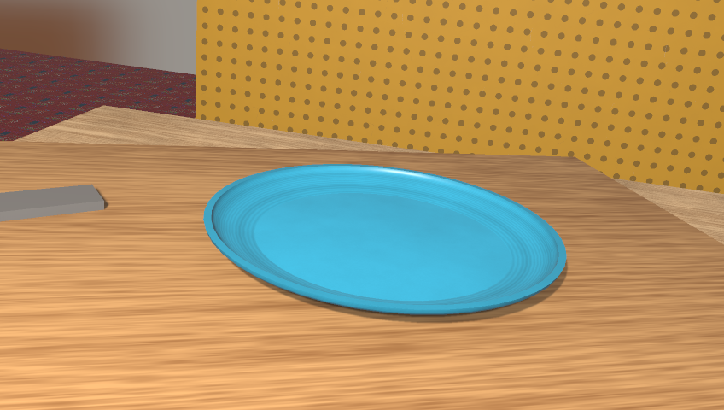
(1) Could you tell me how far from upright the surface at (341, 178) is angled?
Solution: 68°
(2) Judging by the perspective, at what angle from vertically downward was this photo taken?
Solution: 69°
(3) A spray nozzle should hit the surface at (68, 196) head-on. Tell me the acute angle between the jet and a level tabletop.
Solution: 90°
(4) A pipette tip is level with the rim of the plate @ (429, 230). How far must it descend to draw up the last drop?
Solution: 1.3 cm
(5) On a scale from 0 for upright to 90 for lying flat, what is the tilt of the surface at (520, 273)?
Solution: 75°
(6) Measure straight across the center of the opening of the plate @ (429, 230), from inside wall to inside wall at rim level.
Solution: 21.7 cm
